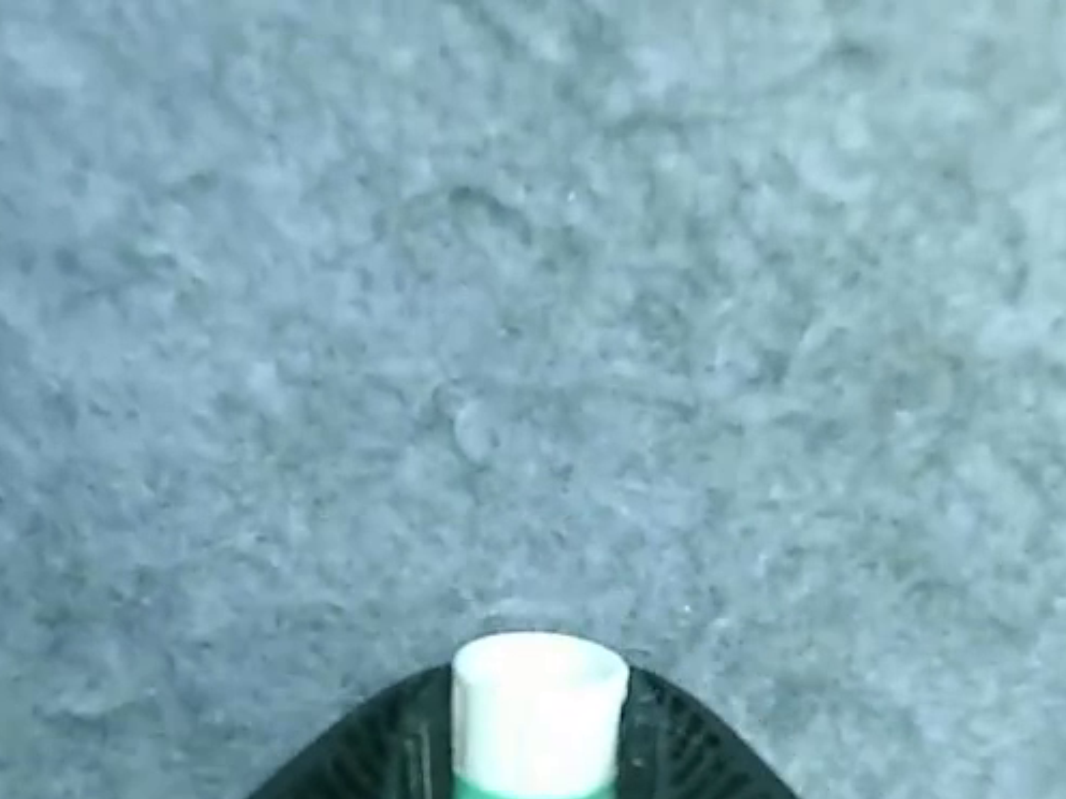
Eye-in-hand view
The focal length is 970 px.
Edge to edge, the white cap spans 19 mm.
